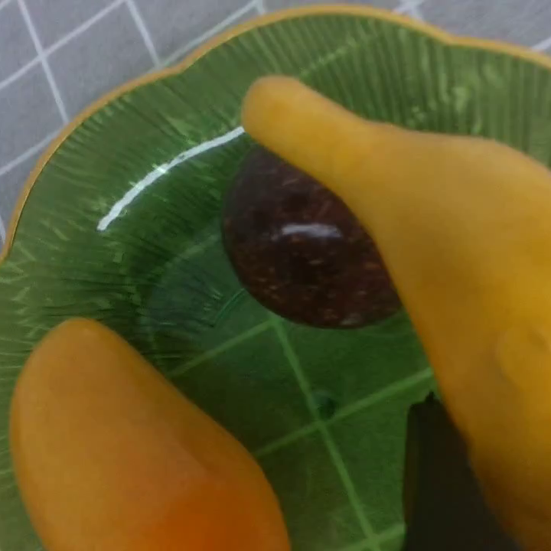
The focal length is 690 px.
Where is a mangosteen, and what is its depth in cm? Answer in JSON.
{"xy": [301, 252], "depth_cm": 20.4}
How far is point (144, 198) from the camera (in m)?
0.27
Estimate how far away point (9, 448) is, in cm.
25.5
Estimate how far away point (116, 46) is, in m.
0.32
